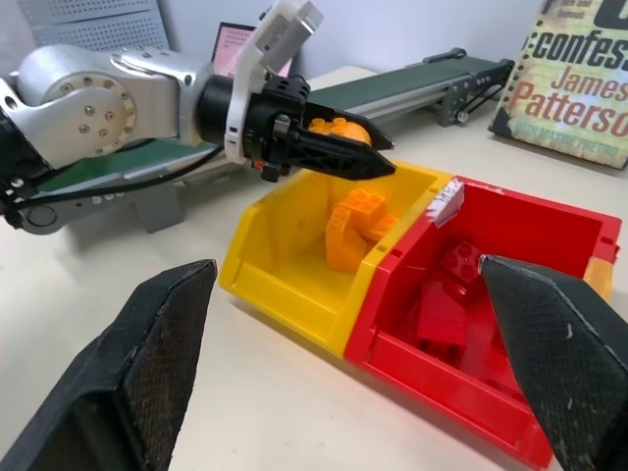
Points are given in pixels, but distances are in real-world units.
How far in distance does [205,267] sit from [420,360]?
168 millimetres

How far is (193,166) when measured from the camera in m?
0.372

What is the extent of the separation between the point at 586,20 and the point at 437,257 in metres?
0.379

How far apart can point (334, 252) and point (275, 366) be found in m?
0.107

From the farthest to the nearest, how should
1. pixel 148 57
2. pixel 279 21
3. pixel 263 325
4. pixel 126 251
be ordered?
pixel 126 251
pixel 263 325
pixel 148 57
pixel 279 21

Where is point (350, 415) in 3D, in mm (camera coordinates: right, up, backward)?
(27, -114, -246)

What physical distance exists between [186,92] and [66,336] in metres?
0.217

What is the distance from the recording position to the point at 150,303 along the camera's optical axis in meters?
0.073

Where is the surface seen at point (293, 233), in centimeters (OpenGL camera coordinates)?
(-1.3, 0.3, -34.8)

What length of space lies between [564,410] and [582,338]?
0.015 metres

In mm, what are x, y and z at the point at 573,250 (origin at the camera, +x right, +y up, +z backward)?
(194, -11, -281)

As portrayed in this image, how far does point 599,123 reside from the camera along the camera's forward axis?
45.3 centimetres

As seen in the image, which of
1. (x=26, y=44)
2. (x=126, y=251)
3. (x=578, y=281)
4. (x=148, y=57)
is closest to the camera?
(x=578, y=281)

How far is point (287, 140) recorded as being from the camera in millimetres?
244

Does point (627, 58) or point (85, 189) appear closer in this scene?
point (85, 189)

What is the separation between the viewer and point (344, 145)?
246mm

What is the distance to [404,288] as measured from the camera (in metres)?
0.264

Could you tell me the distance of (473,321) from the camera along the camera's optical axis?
11.37 inches

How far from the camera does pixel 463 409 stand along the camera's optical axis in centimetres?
21.1

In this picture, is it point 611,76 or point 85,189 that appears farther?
point 611,76

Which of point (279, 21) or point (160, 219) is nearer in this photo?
point (279, 21)

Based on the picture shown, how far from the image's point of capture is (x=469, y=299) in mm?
286

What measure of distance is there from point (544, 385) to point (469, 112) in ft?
1.905
